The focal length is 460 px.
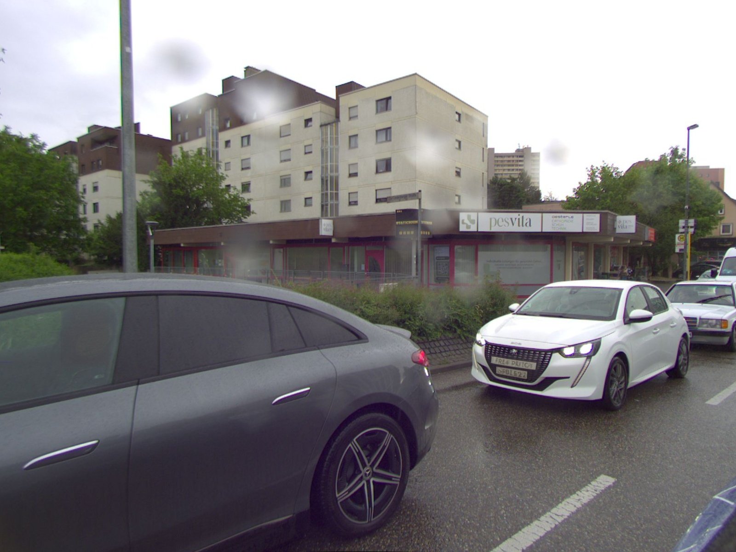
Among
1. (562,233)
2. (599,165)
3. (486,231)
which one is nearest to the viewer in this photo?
(486,231)

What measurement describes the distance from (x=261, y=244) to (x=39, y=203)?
1927 centimetres

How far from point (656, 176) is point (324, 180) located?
31.3 meters

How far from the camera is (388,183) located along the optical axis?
138 feet

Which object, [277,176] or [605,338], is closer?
[605,338]

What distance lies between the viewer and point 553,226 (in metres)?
20.7

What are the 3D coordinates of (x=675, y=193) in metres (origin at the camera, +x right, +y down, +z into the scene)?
(27.18, -7.00, 40.61)

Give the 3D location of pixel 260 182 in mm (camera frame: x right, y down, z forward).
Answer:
(-12748, -10579, 53517)

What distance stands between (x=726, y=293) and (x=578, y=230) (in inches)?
443

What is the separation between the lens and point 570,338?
5092mm

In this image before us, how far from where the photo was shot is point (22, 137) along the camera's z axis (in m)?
6.27

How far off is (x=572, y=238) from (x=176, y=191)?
3041 cm

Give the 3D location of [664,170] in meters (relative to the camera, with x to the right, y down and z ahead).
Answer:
(26.24, -9.00, 40.70)

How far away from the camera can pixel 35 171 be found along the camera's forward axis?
35238 mm

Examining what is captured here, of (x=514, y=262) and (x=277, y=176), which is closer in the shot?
(x=514, y=262)

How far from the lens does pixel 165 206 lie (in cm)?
3800

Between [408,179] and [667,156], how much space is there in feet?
78.0

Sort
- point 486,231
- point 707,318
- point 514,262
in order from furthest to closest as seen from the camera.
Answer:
point 514,262 > point 486,231 > point 707,318

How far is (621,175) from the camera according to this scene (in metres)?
42.0

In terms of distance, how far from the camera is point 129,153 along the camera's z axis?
574 centimetres

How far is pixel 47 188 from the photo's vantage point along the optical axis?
36256 mm

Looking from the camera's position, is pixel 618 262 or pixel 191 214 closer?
pixel 618 262

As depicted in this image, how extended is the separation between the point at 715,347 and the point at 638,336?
5.40 m
